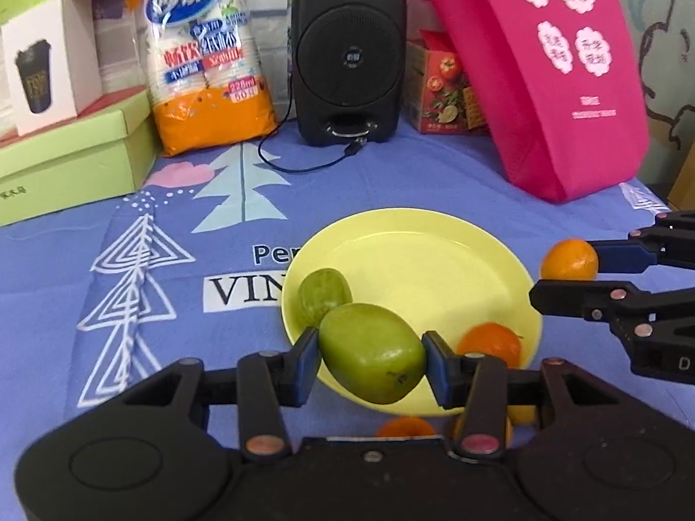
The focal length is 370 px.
(1) is the green mango at (372, 351) thinner than 10 cm across
Answer yes or no.
Solution: Yes.
(2) Compute the depth of the green box at (99, 156) in camera coordinates. A rough figure will do.
Solution: Approximately 29 cm.
(3) Which is closer: the pink bag, the yellow plate?
Solution: The yellow plate.
(4) How far apart, point to point, are the green box at (99, 156) and the pink bag at (525, 0)? A rough figure will do.
Solution: Approximately 51 cm.
